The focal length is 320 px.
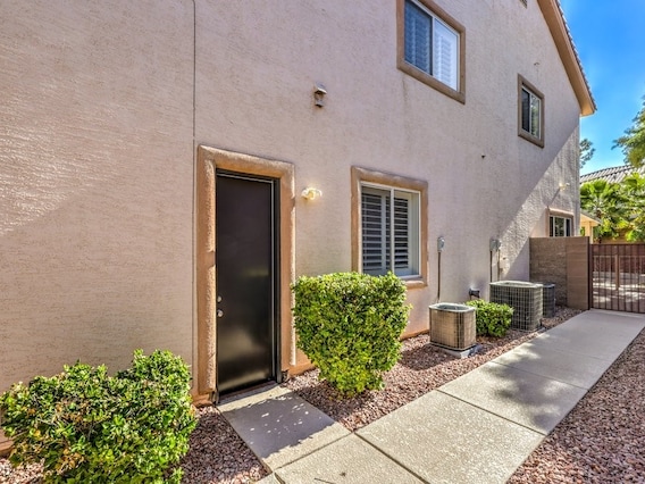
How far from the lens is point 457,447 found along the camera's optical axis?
10.4ft

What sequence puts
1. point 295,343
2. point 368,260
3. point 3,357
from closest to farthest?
point 3,357, point 295,343, point 368,260

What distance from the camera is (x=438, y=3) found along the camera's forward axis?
7.31 metres

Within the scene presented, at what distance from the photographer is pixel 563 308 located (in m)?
9.81

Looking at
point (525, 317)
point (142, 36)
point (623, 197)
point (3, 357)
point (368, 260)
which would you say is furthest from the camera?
point (623, 197)

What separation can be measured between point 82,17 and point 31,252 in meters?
2.43

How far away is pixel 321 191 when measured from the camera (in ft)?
16.8

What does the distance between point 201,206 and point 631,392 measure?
6.04 meters

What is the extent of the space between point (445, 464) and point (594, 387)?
3.04 meters

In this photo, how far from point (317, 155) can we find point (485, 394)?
13.4 ft

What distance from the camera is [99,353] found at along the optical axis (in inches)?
128

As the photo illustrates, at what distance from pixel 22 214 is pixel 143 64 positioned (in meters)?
2.02

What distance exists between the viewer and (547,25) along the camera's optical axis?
11.9m

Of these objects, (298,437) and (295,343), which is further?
(295,343)

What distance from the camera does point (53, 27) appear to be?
303cm

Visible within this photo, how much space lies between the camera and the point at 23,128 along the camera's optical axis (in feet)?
9.46

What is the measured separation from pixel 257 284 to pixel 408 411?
244 cm

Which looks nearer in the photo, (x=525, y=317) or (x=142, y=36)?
(x=142, y=36)

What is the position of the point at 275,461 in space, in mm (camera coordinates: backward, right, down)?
(-2926, -439, 2014)

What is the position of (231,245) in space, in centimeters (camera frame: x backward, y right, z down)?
(-416, -121, 5)

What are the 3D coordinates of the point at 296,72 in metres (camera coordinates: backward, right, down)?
(-4.83, -0.40, -2.57)

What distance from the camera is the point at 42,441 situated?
6.74 ft
